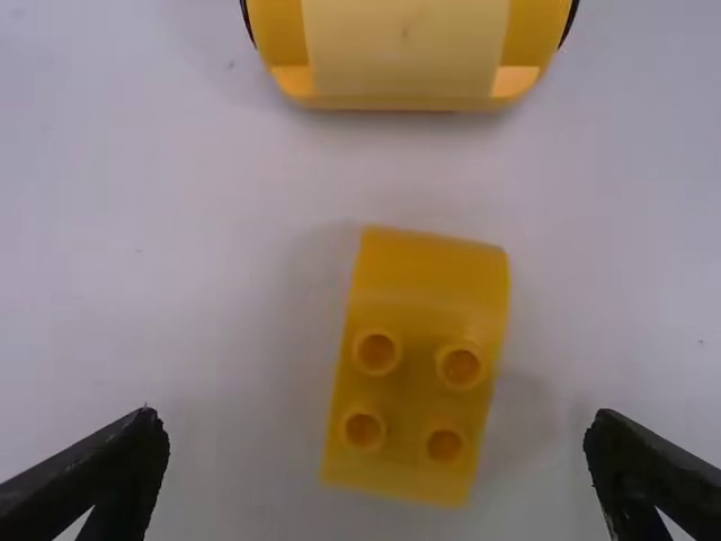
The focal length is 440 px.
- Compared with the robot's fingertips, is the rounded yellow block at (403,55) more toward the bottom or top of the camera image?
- The rounded yellow block at (403,55) is nearer the top of the camera image than the robot's fingertips.
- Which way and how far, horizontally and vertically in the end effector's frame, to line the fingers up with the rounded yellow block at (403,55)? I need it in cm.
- It's 0.5 cm right and 7.3 cm up in the gripper's frame.
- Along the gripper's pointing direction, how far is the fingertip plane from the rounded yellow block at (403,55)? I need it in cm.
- Estimated 1.1 cm.
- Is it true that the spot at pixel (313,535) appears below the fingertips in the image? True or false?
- True.
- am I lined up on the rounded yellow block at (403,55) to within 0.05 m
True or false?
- False.
